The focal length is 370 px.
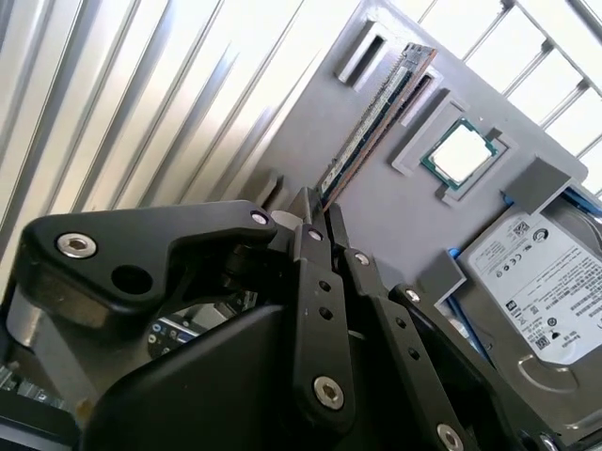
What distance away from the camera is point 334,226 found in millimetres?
140

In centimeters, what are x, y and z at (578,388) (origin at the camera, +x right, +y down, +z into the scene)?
(14.0, 8.3, 18.5)

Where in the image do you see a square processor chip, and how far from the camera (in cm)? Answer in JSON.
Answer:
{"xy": [463, 151], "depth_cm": 24.5}

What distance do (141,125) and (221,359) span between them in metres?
0.225

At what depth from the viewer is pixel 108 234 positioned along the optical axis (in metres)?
0.073

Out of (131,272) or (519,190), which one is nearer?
(131,272)

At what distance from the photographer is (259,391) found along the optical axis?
65mm

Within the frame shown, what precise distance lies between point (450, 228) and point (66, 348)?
0.904 ft

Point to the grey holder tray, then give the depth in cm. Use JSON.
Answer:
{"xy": [376, 215], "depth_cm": 28.1}

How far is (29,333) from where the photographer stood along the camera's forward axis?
0.068 metres

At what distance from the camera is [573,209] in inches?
9.10

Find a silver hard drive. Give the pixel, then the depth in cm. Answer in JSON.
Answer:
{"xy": [540, 282], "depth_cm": 22.6}

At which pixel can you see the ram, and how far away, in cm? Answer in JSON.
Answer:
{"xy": [376, 108], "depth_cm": 14.2}

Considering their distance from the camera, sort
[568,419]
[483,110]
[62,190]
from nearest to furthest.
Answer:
[568,419] → [483,110] → [62,190]

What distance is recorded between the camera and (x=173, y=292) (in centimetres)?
9.2

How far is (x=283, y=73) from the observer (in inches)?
9.26

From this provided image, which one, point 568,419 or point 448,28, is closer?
point 568,419

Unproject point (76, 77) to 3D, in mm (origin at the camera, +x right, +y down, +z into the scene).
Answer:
(-142, -94, 235)

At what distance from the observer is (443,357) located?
99 millimetres

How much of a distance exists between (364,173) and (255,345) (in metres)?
0.207
